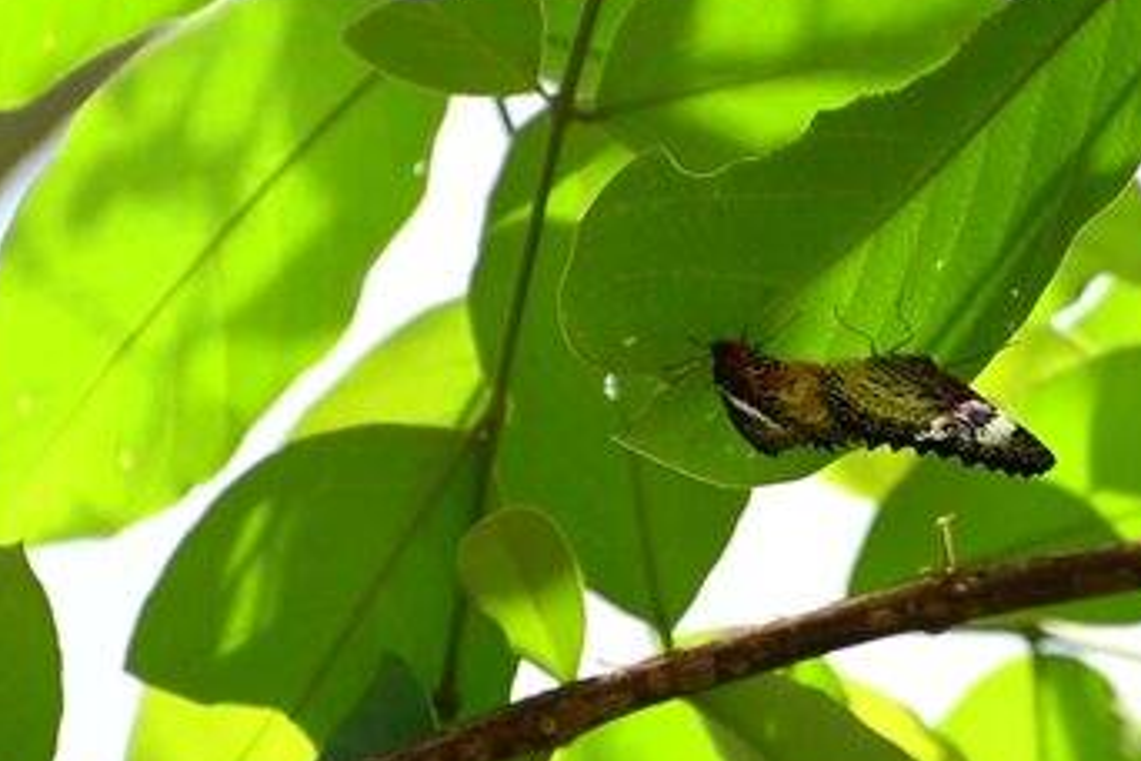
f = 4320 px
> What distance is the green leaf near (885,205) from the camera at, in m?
Looks like 0.774 m.
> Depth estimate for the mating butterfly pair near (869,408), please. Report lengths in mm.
766 mm from the camera.
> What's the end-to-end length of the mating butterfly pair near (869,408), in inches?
I'd say 2.5 in.
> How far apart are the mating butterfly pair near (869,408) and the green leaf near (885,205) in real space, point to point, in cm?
Looks like 3.8 cm.
